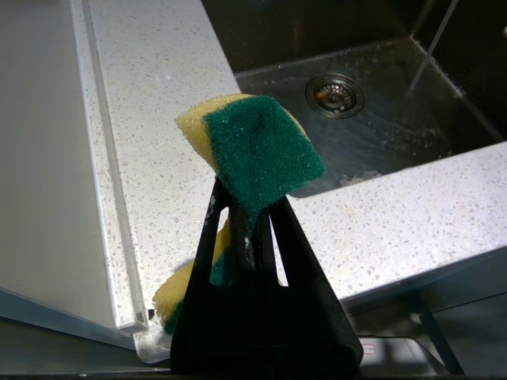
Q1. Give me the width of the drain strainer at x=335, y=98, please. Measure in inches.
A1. 4.5in

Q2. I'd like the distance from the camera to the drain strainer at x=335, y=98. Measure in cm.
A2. 66.9cm

